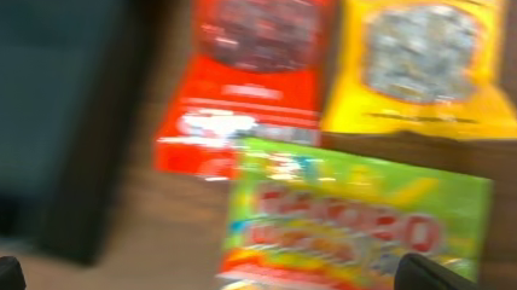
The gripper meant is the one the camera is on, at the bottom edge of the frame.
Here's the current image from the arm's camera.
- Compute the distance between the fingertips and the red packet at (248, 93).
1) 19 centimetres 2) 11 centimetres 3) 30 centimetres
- 1) 19 centimetres
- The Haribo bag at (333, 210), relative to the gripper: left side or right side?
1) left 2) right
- 2) right
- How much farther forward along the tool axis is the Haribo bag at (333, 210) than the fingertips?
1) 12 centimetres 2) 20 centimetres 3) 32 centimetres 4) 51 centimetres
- 1) 12 centimetres
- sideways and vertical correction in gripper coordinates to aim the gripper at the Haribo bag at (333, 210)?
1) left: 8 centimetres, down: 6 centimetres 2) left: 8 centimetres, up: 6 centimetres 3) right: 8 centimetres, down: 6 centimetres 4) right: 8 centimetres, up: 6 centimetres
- 3) right: 8 centimetres, down: 6 centimetres
